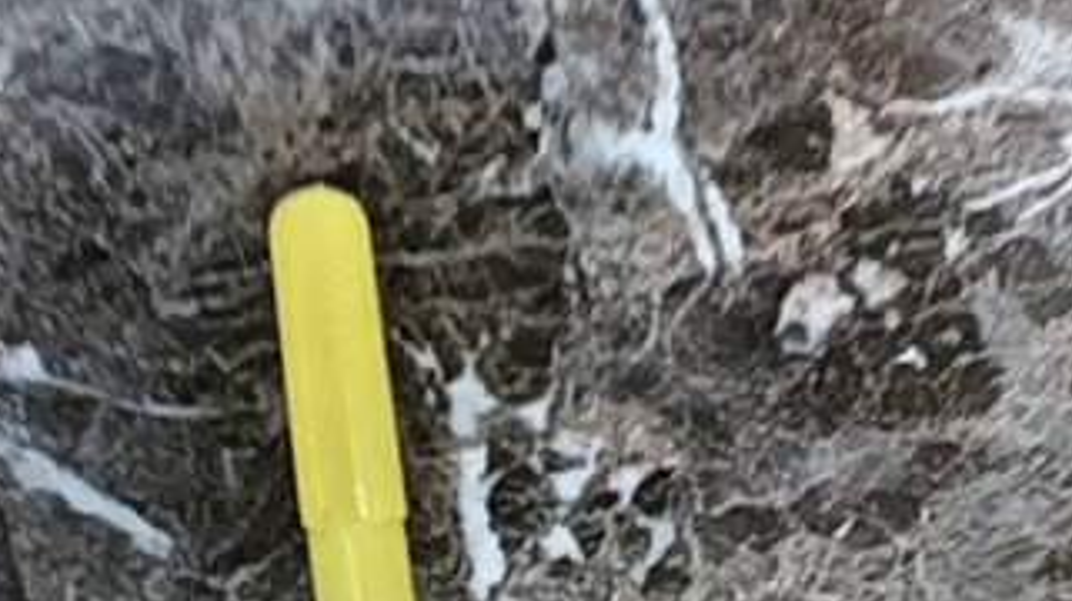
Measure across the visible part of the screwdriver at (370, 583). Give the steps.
Physical size ≈ 1.6 cm
Edges: (313, 590), (412, 579)
Apparent size = √((412 - 313)² + (590 - 579)²) = 100 px
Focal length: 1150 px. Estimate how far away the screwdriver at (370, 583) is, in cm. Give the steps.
Depth = focal length × physical size / apparent size = 1150 × 1.6 / 100 = 18.4 cm
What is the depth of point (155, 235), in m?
0.200
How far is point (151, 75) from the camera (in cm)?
20.7
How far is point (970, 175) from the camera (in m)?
0.214
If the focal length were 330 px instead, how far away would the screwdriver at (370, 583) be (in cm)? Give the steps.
Depth = focal length × physical size / apparent size = 330 × 1.6 / 100 = 5.3 cm
